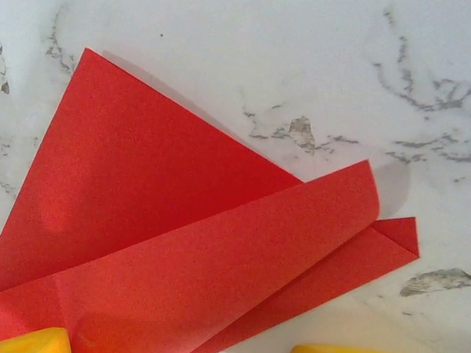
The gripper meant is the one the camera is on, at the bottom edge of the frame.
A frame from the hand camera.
the paper at 155,240 L-R distance from jaws ... 0.8 centimetres to the left.
vertical aim offset for the paper at 155,240, gripper frame ... 2.8 centimetres up.
the paper at 155,240 range from camera ... 8.7 centimetres.
